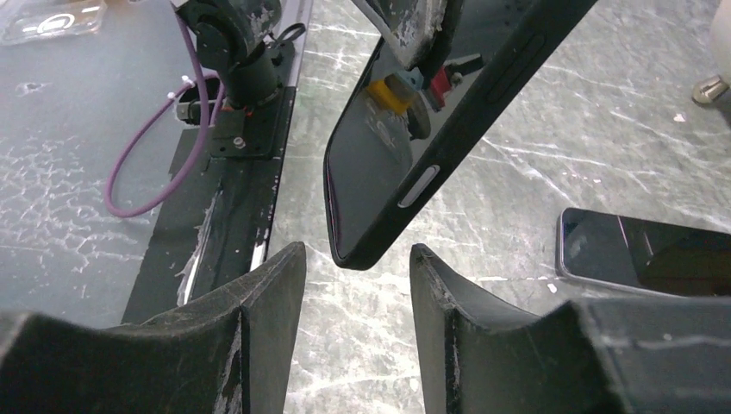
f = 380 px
- What lateral correction lines the TCP up with the phone near (620, 252)? Roughly is fine.
- Right by 220 millimetres
- how far forward must the claw go to be level with the phone near (620, 252)
Roughly is fine.
- 95 millimetres
